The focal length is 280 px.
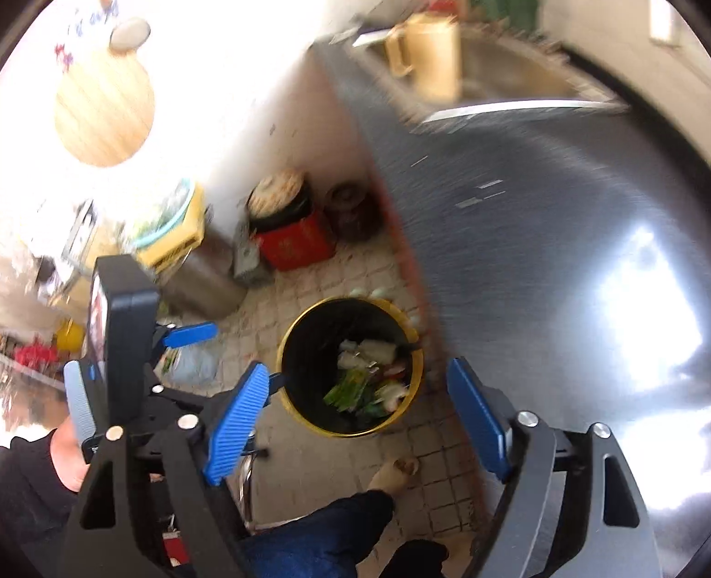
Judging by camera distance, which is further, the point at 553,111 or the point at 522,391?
the point at 553,111

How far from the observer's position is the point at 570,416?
123 millimetres

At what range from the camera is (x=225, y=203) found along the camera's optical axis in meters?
1.055

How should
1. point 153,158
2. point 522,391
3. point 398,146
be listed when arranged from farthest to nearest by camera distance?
point 153,158, point 398,146, point 522,391

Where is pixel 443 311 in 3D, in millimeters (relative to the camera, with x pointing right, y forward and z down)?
(57, 174, 15)

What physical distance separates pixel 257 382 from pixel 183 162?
1.078m

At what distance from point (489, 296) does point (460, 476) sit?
2.627 ft

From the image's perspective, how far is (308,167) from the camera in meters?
1.016

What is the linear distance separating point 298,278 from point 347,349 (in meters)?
0.588

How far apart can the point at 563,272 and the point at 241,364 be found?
1.104 meters

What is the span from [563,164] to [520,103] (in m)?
0.110

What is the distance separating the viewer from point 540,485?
0.043 m

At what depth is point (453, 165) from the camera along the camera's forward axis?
0.226m

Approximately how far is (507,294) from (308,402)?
44.7cm

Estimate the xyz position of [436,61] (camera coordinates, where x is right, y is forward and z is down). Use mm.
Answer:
(155, 402, -448)

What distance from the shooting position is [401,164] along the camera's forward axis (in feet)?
0.791

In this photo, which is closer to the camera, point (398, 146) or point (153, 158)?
point (398, 146)

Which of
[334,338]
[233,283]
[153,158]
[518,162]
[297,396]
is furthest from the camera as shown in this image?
[233,283]

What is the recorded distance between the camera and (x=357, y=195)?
100.4 centimetres

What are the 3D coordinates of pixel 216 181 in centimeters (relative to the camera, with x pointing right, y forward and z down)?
(-55.0, 95.7, -42.3)

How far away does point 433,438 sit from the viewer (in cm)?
75.9

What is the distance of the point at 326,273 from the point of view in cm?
112.1

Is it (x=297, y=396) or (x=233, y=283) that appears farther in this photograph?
(x=233, y=283)
